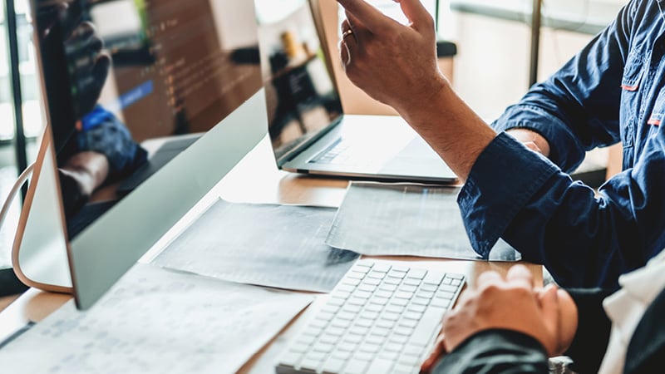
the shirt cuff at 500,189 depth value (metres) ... 1.38
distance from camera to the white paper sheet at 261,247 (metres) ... 1.43
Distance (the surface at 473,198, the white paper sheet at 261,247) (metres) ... 0.27
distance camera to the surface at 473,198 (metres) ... 1.40
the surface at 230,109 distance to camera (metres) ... 1.46
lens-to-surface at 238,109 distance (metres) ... 1.49
